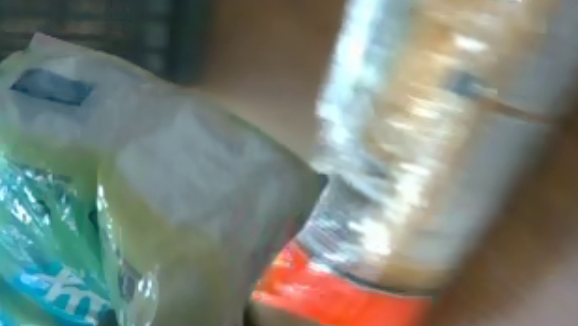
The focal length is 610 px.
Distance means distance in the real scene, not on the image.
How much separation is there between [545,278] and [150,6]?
19.98 inches

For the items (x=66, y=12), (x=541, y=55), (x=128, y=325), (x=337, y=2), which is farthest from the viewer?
(x=66, y=12)

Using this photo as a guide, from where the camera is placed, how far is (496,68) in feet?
0.721

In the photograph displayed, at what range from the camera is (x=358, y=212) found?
0.269 meters

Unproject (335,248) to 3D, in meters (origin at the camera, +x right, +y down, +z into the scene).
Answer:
(0.019, 0.037, 0.283)

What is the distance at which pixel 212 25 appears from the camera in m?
0.647

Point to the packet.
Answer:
[105,207]

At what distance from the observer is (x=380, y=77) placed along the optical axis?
24.4 centimetres

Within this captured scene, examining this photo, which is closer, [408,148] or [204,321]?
[204,321]

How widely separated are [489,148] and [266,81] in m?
0.293

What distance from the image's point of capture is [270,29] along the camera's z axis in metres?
0.499

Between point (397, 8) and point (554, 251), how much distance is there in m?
0.108

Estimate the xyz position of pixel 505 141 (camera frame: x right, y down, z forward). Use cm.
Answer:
(7.5, -0.8, 23.6)

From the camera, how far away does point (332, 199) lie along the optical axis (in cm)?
27.7

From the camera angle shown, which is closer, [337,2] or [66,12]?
[337,2]

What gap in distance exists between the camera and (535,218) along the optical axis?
259mm

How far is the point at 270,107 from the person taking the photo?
501 mm

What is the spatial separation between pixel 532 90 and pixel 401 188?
60mm
